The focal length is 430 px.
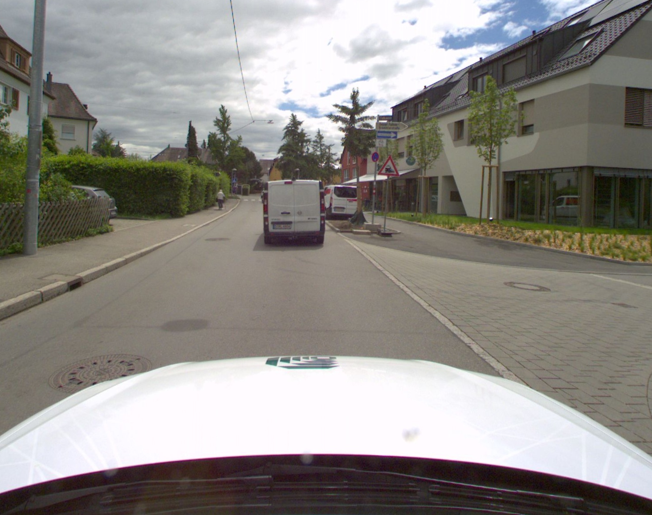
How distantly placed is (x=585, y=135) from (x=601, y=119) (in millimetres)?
918

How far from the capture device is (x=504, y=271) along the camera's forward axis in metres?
10.2

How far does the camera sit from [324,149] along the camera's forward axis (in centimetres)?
7258

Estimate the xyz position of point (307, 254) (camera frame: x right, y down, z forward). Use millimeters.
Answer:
(-531, -110, 11118)

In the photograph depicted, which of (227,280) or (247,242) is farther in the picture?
(247,242)

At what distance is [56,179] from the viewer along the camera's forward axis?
38.0 ft

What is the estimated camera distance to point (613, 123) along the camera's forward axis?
61.7 ft

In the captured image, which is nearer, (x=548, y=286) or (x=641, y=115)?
(x=548, y=286)

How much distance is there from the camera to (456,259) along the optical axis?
1173 centimetres

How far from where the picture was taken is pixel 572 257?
1386 cm

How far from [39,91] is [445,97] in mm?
30106

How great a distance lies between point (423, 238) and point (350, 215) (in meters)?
8.40

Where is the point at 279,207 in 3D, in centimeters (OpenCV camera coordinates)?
(-138, -144, 1227)

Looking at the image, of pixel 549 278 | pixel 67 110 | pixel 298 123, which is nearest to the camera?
pixel 549 278

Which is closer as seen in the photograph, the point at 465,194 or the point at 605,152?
the point at 605,152

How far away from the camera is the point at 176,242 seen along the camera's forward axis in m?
13.3

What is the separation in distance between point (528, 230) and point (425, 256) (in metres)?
6.95

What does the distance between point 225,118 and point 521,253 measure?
56.1m

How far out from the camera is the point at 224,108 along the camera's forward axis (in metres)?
61.7

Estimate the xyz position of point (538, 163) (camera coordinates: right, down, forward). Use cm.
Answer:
(1030, -461, 2148)

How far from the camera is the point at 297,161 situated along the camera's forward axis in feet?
183

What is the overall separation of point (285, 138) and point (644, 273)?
2198 inches

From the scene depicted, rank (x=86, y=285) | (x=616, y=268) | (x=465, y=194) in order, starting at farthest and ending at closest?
(x=465, y=194) → (x=616, y=268) → (x=86, y=285)
